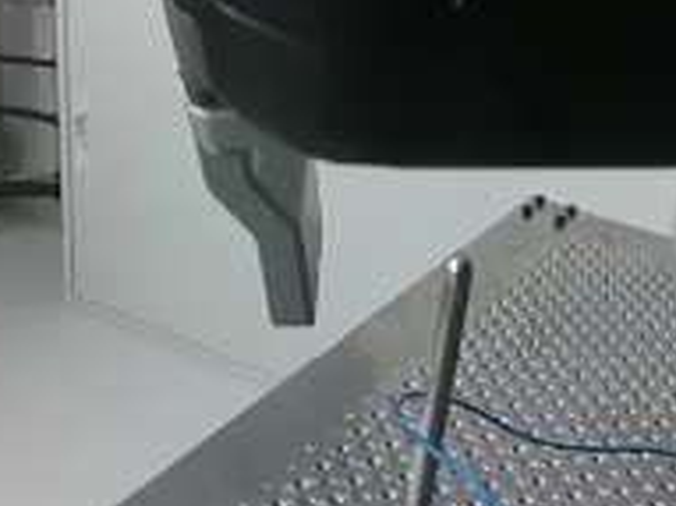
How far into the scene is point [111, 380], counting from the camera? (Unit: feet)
5.9 ft

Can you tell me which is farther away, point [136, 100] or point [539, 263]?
point [136, 100]

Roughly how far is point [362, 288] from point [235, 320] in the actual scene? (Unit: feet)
0.9 ft

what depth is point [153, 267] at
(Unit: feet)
6.1 ft

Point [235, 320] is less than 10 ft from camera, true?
yes

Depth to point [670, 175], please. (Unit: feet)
4.3 ft

